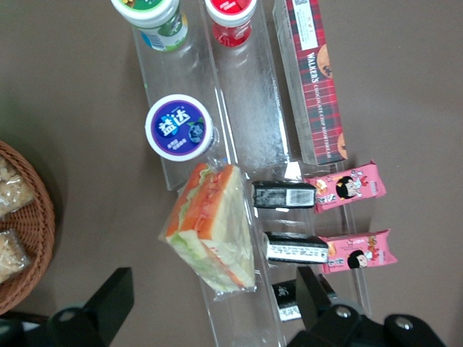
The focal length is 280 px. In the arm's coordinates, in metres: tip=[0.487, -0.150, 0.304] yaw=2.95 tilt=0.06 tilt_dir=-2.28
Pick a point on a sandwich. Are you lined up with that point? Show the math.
Sandwich: pixel (207, 225)
Going straight down, the gripper lands at: (220, 238)
Gap right in the image: about -0.009 m
Gap up in the image: about 0.009 m
Image right, in the arm's axes = (cos(yaw), sin(yaw)) = (cos(2.95), sin(2.95)) = (-0.982, 0.190)
Image up, in the arm's axes = (-sin(yaw), cos(yaw)) = (-0.190, -0.982)
Move = gap right * image right + gap up * image up = -0.009 * (-0.982, 0.190) + 0.009 * (-0.190, -0.982) = (0.007, -0.011) m
Goal = tip + move = (0.487, -0.150) + (0.007, -0.011) = (0.494, -0.161) m
Distance to move = sqrt(0.007^2 + (-0.011)^2) = 0.013 m
Lined up (within 0.02 m)? 0.013 < 0.02, so yes
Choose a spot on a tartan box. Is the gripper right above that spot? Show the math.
Tartan box: pixel (298, 17)
Going straight down, the gripper lands at: (220, 238)
Gap right in the image: about 0.097 m
Gap up in the image: about 0.230 m
Image right, in the arm's axes = (cos(yaw), sin(yaw)) = (cos(2.95), sin(2.95)) = (-0.982, 0.190)
Image up, in the arm's axes = (-sin(yaw), cos(yaw)) = (-0.190, -0.982)
Move = gap right * image right + gap up * image up = 0.097 * (-0.982, 0.190) + 0.230 * (-0.190, -0.982) = (-0.139, -0.207) m
Goal = tip + move = (0.487, -0.150) + (-0.139, -0.207) = (0.348, -0.357) m
Distance to move = sqrt((-0.139)^2 + (-0.207)^2) = 0.249 m
Lined up (within 0.02 m)? 0.249 >= 0.02, so no
